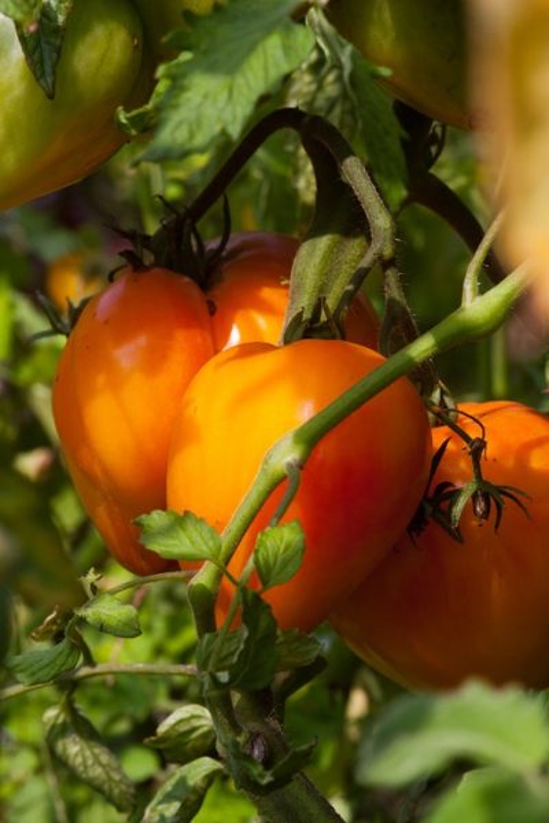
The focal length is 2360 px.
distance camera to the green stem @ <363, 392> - 64 cm.
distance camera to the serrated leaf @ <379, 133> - 67 cm.
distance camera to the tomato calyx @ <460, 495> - 70 cm.
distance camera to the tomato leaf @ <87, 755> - 79 cm.
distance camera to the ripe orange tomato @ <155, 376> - 73 cm.
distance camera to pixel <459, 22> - 71 cm.
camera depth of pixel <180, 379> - 73 cm.
